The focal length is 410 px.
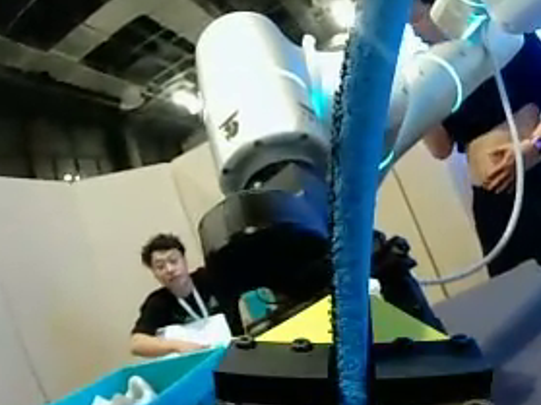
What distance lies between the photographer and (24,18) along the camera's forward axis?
4.294m

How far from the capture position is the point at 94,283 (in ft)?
7.972

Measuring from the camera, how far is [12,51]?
4.643 m

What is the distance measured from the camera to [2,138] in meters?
4.802

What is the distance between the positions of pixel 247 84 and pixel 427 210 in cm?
195.6

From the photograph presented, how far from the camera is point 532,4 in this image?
241 mm

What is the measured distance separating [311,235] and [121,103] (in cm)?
685.1

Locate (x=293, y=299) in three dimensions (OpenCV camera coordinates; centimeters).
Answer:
(1.4, 6.7, 28.0)

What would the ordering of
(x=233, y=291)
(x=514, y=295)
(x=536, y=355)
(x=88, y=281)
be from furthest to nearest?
1. (x=88, y=281)
2. (x=514, y=295)
3. (x=536, y=355)
4. (x=233, y=291)

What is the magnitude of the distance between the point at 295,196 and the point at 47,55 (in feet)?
19.829

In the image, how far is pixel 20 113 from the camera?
16.938 feet

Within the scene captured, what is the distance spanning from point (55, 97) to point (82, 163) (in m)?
1.176

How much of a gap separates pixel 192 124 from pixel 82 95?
202.9 centimetres

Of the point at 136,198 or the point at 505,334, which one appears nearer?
the point at 505,334

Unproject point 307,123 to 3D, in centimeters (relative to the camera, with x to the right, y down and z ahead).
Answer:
(2.8, -6.1, 30.9)

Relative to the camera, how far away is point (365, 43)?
0.057 m

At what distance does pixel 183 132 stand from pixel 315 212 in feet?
22.941

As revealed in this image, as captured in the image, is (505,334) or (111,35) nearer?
(505,334)

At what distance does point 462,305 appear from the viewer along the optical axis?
828 mm

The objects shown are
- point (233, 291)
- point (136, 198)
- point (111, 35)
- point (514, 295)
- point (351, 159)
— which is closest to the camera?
point (351, 159)

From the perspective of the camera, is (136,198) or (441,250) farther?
(136,198)

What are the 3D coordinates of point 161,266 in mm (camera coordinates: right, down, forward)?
(-539, 321, 1961)

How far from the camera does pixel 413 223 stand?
2.131 metres
